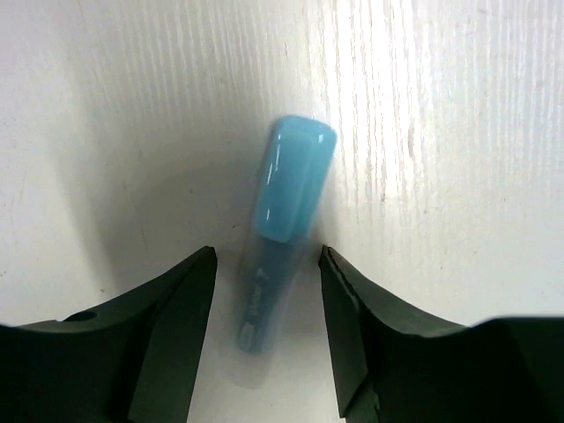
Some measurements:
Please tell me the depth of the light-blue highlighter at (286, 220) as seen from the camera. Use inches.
5.5 inches

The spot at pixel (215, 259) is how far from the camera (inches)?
5.7 inches

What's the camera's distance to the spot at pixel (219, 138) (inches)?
5.3 inches

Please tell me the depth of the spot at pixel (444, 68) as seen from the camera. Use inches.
5.0 inches

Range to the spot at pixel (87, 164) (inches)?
5.5 inches

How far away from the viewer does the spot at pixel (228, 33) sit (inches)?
4.9 inches

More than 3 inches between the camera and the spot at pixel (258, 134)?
yes

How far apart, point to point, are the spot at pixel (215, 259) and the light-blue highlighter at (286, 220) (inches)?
1.4 inches

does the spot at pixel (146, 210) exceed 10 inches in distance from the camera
no

